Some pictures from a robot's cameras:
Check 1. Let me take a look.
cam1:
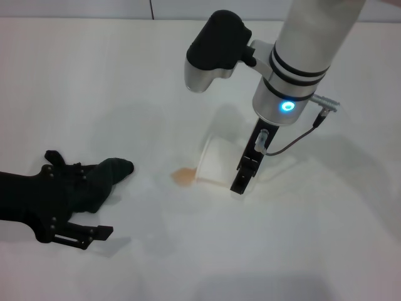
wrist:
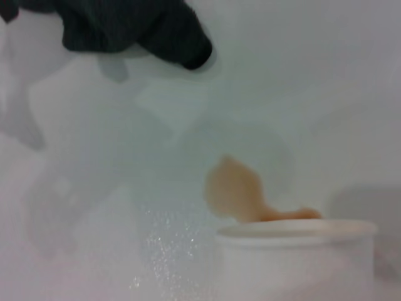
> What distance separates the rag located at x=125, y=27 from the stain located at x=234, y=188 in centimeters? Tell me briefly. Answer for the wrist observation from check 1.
The distance is about 11.5 cm.
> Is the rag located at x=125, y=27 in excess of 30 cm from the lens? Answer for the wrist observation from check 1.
no
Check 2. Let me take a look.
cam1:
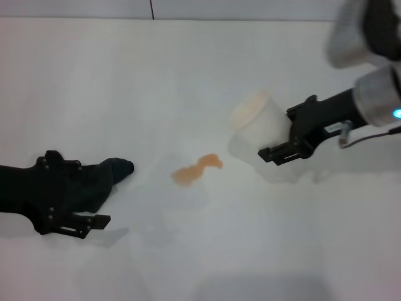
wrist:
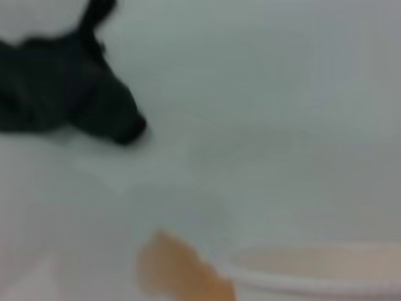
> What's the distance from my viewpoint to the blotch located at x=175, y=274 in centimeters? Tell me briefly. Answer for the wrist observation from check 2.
Looks like 30.9 cm.
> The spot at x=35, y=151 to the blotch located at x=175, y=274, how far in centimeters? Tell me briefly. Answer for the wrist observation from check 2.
Close to 12.2 cm.
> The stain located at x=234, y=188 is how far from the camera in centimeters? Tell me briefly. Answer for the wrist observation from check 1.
Approximately 23.1 cm.
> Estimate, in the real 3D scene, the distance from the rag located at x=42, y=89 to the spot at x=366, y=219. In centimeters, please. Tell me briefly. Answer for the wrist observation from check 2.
They're about 19.8 cm apart.
